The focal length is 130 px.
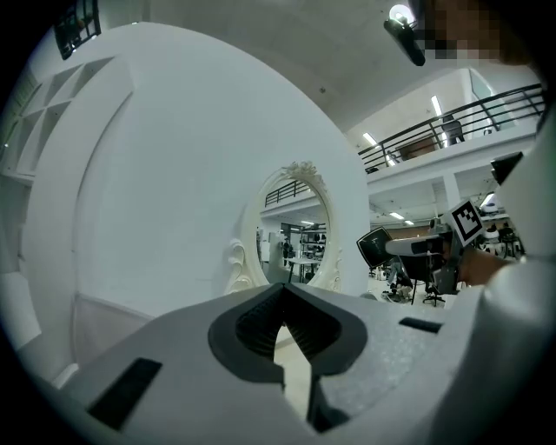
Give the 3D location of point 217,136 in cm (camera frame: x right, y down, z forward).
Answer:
(-28.4, -38.2, 50.4)

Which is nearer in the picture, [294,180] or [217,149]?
[217,149]

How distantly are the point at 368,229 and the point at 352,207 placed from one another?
334 millimetres

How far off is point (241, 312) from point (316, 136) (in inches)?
40.64

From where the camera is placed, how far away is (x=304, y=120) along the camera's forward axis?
0.780 m

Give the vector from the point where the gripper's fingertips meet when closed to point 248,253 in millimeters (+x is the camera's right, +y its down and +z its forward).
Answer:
(-124, 65, 348)

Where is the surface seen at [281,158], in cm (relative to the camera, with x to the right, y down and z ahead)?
(0.5, -32.4, 64.4)

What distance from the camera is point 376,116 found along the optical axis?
10.296ft

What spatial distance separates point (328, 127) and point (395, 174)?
255.1cm

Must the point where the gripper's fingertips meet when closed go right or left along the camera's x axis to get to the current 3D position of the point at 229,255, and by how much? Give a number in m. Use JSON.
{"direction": "left", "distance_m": 0.194}

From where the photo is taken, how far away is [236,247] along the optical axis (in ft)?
1.454

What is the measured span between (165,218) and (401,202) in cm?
530.8

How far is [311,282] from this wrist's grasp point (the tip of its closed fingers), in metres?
0.644

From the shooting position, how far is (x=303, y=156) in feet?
2.371

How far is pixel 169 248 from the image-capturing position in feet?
1.314

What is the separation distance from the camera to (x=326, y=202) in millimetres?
725

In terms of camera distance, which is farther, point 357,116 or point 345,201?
point 357,116

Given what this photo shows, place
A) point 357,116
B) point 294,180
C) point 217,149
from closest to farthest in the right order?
1. point 217,149
2. point 294,180
3. point 357,116

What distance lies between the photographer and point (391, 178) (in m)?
2.393

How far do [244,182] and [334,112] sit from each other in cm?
517.3

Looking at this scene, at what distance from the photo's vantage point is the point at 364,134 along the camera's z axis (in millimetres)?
4082

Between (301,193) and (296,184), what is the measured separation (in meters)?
0.055

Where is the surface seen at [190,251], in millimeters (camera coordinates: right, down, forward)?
(-340, 118, 436)

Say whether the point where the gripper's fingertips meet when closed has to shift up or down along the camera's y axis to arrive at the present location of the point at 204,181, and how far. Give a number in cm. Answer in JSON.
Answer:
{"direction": "up", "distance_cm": 21.3}

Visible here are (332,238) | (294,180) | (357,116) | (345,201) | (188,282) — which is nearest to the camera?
(188,282)

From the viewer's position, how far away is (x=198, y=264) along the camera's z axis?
17.49 inches

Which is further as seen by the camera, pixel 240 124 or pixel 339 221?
pixel 339 221
